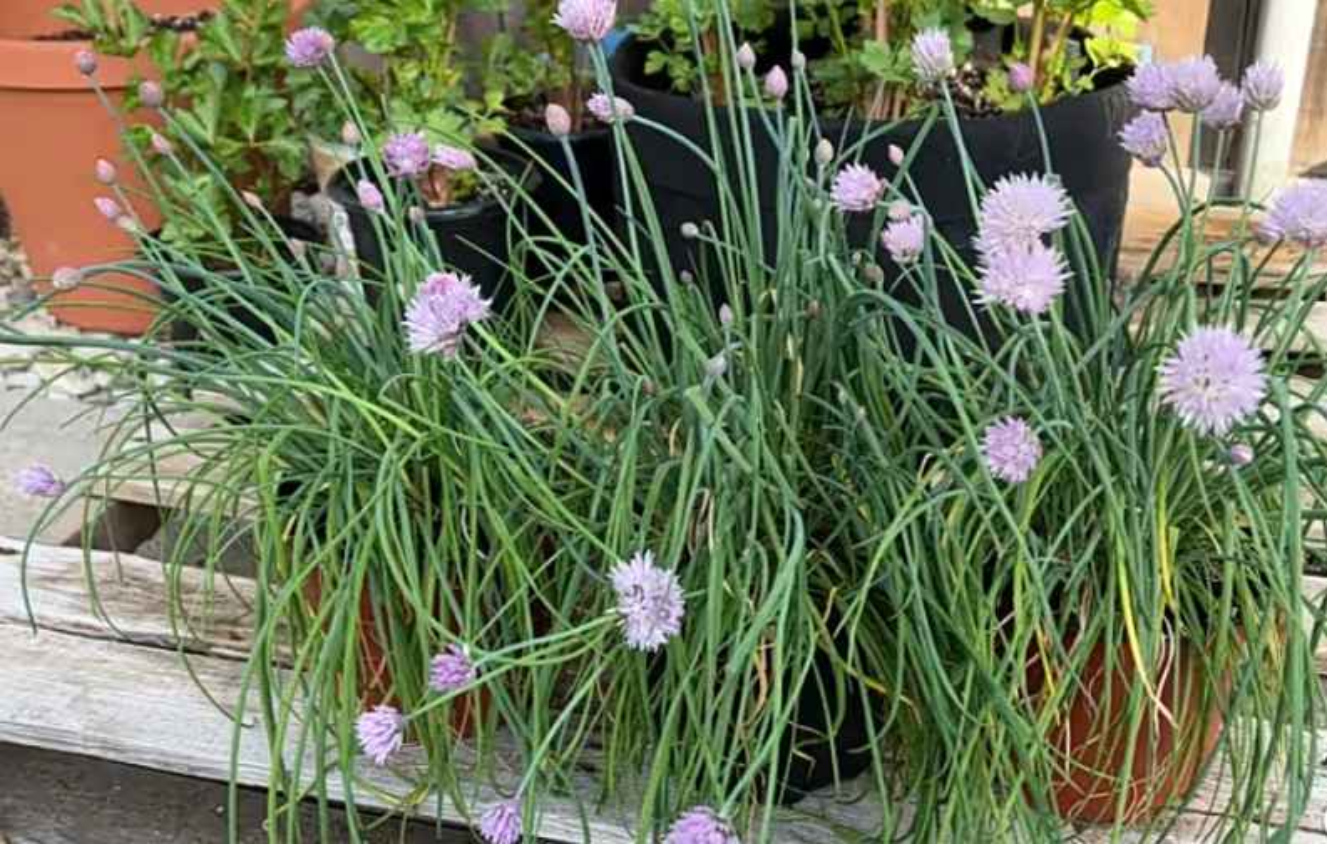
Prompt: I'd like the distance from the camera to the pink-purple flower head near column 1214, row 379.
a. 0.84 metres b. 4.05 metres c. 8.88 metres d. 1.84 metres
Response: a.

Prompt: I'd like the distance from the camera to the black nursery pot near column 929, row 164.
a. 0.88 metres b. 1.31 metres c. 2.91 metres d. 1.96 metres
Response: b.

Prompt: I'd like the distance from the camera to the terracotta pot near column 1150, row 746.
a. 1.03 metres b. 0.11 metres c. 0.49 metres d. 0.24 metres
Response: a.

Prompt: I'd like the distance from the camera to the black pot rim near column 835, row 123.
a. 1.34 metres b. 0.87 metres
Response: a.

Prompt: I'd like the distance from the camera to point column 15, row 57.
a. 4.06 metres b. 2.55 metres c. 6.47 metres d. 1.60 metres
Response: d.

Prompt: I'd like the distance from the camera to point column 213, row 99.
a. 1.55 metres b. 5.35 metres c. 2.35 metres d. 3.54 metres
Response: a.

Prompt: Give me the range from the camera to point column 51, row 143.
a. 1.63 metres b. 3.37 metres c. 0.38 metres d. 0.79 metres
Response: a.

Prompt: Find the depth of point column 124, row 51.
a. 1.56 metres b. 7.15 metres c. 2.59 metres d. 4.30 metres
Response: a.

